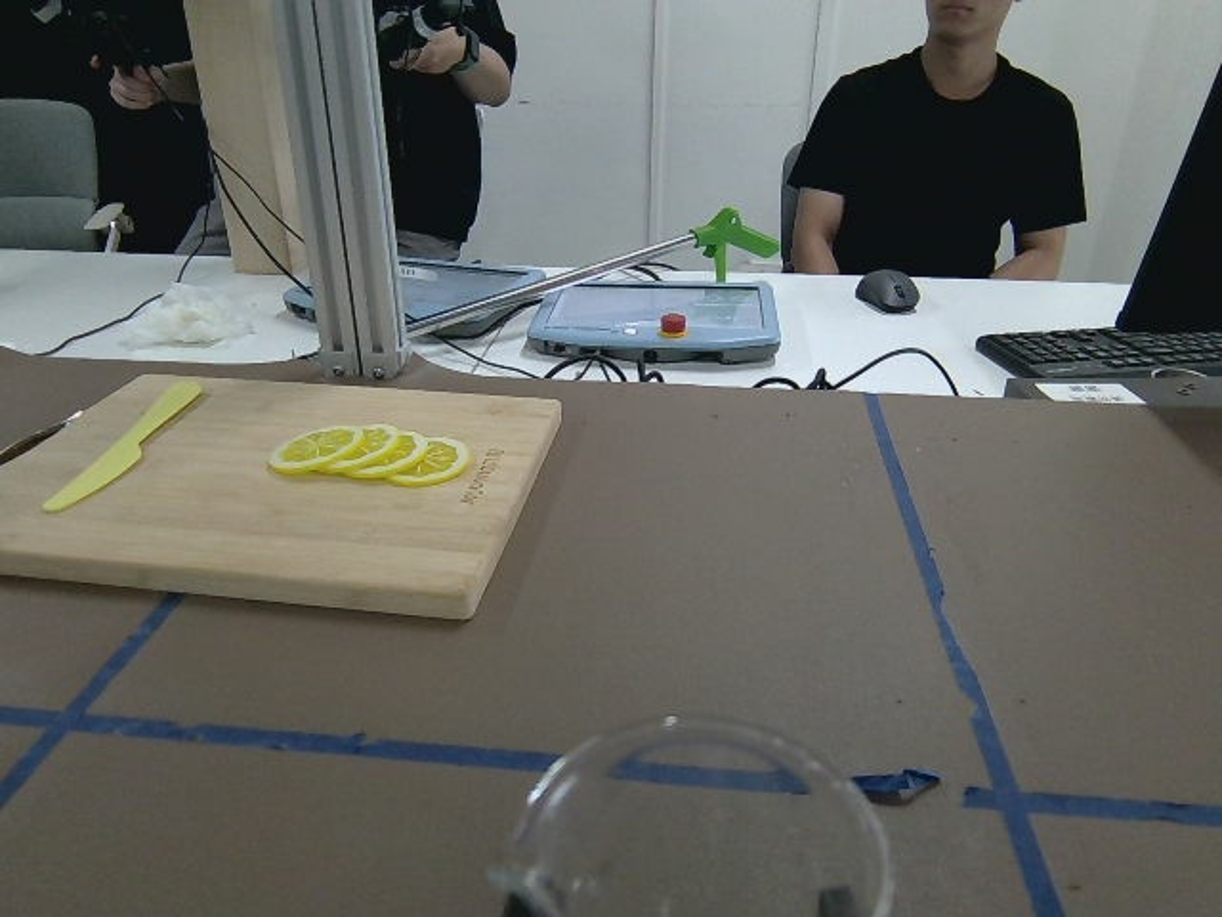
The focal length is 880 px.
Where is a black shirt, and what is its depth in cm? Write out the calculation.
Location: (930, 170)
Edge pixels: (797, 163), (1079, 163)
Span in the image = 1079 - 797 = 282 px
True span ≈ 50.1 cm
Depth = focal length × true span / span in the image = 880 × 50.1 / 282 = 156.3 cm
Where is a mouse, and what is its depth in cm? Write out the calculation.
Location: (888, 291)
Edge pixels: (856, 291), (917, 291)
Span in the image = 917 - 856 = 61 px
True span ≈ 8.1 cm
Depth = focal length × true span / span in the image = 880 × 8.1 / 61 = 116.9 cm
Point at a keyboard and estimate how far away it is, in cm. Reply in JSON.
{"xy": [1083, 352], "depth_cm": 100.0}
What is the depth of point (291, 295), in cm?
116.5
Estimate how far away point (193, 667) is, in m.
0.412
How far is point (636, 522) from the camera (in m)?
0.525
